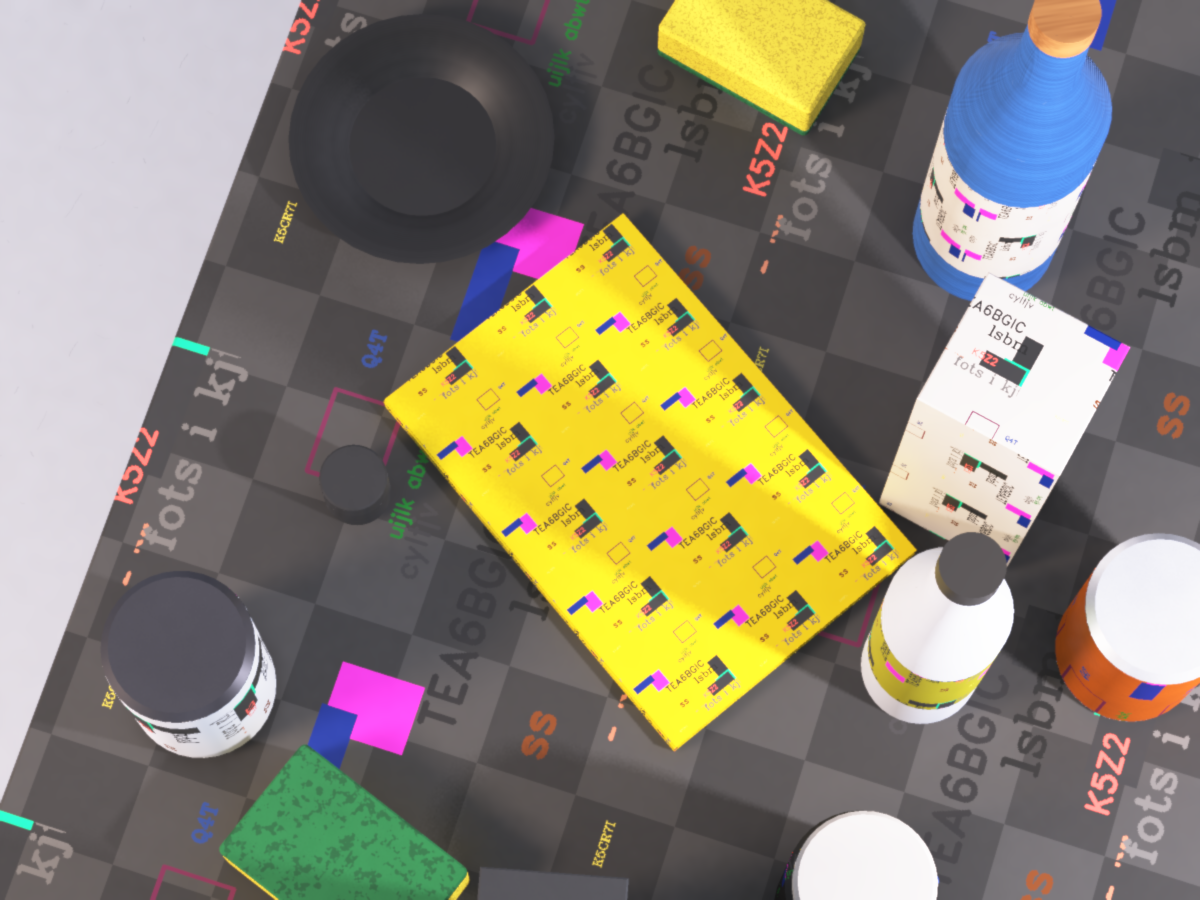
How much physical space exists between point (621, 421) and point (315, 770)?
0.24 metres

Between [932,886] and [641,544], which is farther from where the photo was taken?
[641,544]

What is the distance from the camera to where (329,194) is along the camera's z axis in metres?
1.66

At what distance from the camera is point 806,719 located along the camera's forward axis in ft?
5.25

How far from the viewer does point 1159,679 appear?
1.50m

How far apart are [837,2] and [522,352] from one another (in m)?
0.26

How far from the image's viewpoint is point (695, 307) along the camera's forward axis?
164.7 centimetres

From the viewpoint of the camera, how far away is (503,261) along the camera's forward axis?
1664 millimetres

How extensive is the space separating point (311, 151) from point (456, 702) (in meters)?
0.30

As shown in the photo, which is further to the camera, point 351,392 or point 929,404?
point 351,392

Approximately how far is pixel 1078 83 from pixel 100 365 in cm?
117.0

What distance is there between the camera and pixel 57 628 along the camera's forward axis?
2.38 meters

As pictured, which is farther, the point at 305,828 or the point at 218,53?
the point at 218,53

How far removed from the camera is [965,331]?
1446 millimetres

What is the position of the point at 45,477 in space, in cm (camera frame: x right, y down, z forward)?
(-42.5, 2.1, 241.0)

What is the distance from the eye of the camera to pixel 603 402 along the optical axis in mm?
1634

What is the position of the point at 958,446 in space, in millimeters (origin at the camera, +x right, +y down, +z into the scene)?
(168, -2, 1470)
